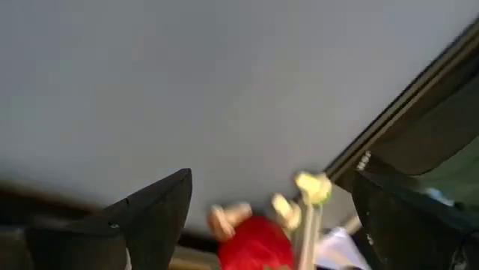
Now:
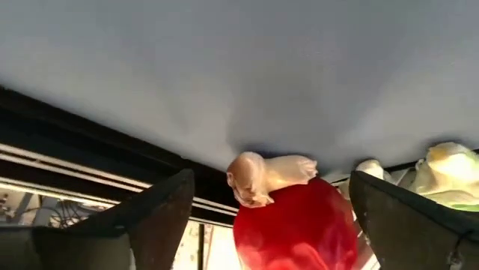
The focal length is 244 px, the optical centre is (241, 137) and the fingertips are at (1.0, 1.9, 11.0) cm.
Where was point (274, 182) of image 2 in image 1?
[232, 222]
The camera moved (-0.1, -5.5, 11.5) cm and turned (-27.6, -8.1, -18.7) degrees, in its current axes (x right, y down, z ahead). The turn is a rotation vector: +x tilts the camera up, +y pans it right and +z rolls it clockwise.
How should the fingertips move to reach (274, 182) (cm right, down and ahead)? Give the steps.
Same point in image 1: (232, 222)
Lens distortion: small
Corrected for the turn = (232, 222) rotated by (27.6, 8.1, 18.7) degrees = (259, 101)
Parallax in y = 101 − 182 = -81 px
Pixels from centre = 101 − 137 = -36 px
Depth = (focal length × move down − pixels from centre × move ahead) / parallax = (244 × (-5.5) − (-36) × 11.5) / (-81) = (-1342 − (-414)) / (-81) = -928 / (-81) = 11.5 cm
Right of the camera = (x − centre x) × depth / focal length = (274 − 241) × 11.5 / 244 = 1.6 cm
Down from the camera = (y − centre y) × depth / focal length = (182 − 137) × 11.5 / 244 = 2.1 cm
From the fingertips = (right, down, depth) − fingertips = (1.6, 2.1, 11.5) − (1.0, 1.9, 11.0) = (0.6, 0.2, 0.5) cm
Between the fingers? yes
